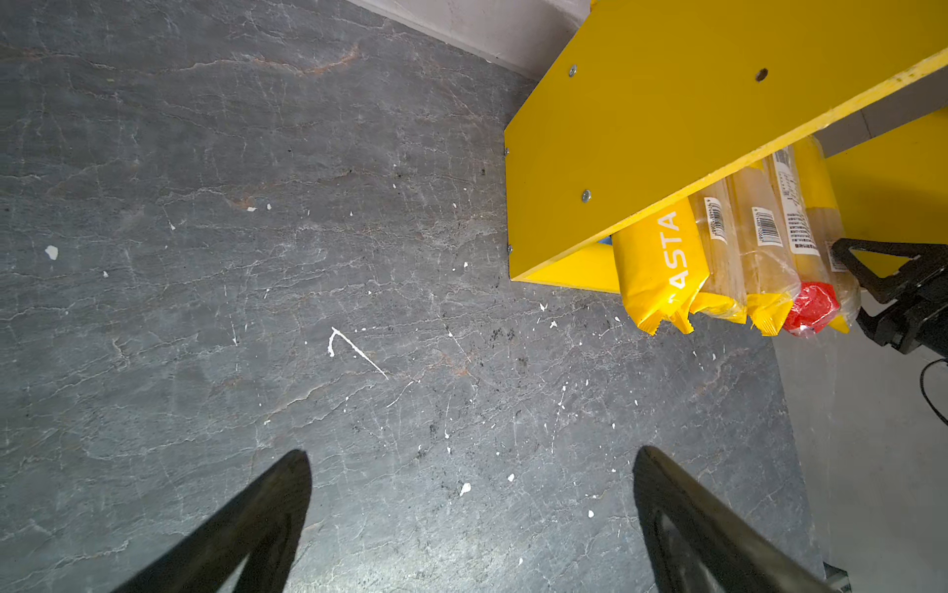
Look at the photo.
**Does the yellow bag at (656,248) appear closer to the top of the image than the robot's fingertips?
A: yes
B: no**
A

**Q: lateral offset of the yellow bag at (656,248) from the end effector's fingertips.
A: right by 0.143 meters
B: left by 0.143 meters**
A

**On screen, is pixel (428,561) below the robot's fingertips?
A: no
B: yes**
B

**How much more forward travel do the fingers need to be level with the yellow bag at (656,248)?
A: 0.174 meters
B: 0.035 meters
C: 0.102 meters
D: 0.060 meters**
A

